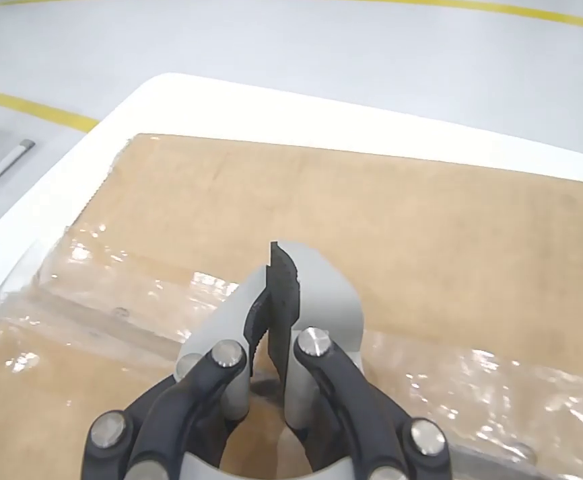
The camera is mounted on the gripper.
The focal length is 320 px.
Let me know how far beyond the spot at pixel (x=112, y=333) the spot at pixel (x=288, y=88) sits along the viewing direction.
The spot at pixel (x=288, y=88) is 145 centimetres farther back.
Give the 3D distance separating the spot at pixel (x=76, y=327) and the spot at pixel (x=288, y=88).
It comes to 163 centimetres.
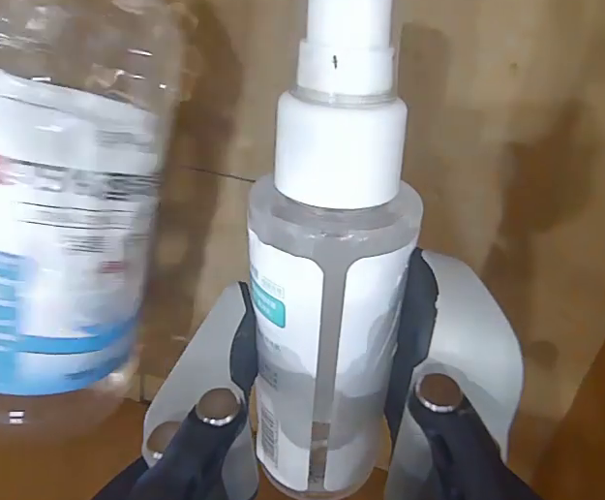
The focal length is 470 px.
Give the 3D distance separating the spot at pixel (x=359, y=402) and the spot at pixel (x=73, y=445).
It comes to 13 centimetres.
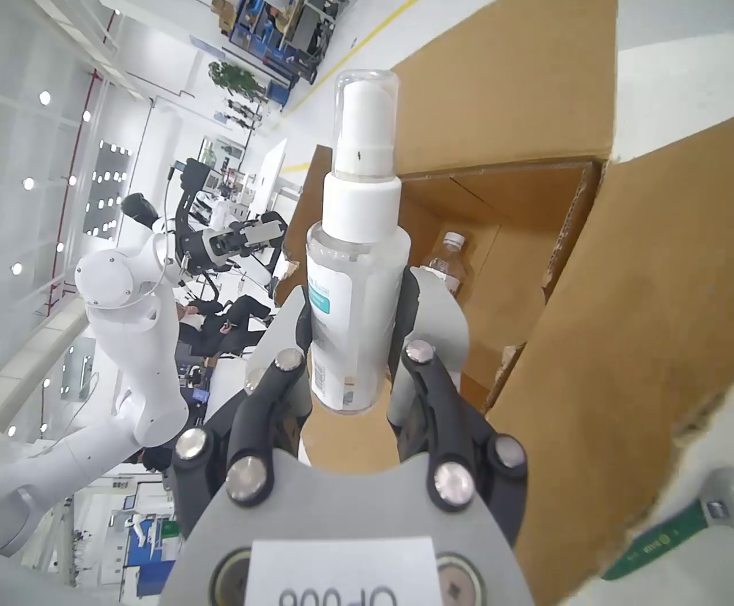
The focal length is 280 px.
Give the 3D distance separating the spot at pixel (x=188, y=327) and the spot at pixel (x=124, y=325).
It comes to 211 centimetres.
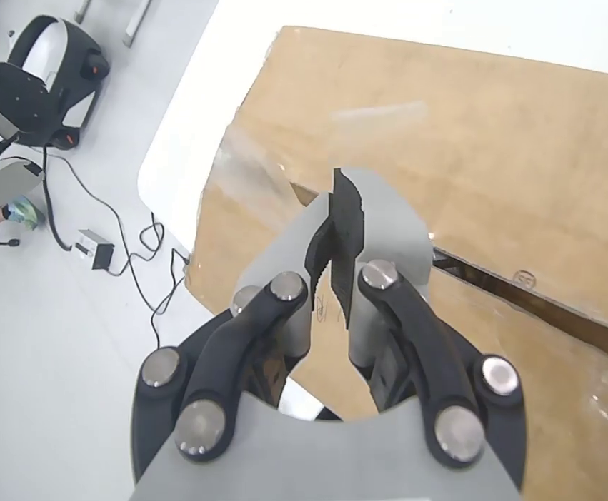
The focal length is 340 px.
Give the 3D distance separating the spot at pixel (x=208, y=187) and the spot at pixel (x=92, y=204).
It comes to 178 centimetres.
